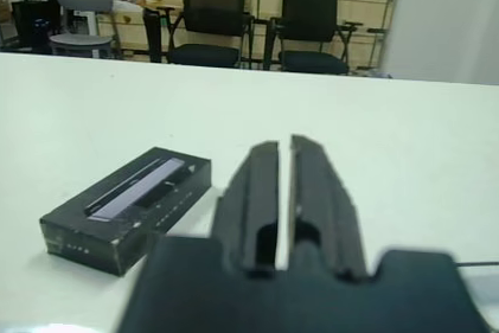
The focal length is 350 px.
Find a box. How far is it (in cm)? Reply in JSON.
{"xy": [106, 226], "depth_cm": 19.9}
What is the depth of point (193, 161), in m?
0.28
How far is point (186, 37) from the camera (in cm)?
206.7
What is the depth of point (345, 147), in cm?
38.1
